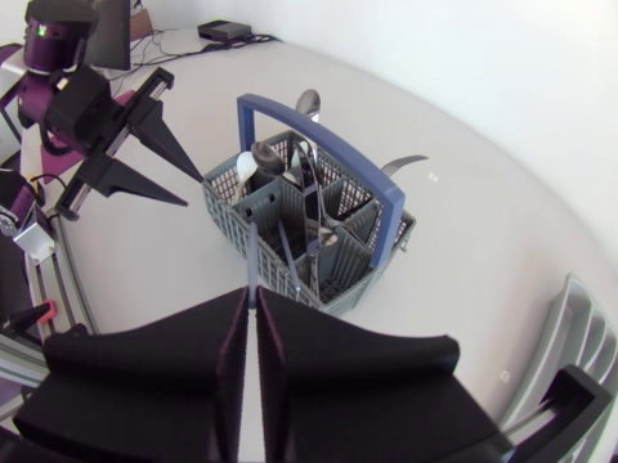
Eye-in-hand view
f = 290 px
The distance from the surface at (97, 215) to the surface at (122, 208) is 5.9 cm.
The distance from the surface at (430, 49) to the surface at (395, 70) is 13.6 cm.
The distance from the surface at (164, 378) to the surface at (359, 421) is 3.1 cm.
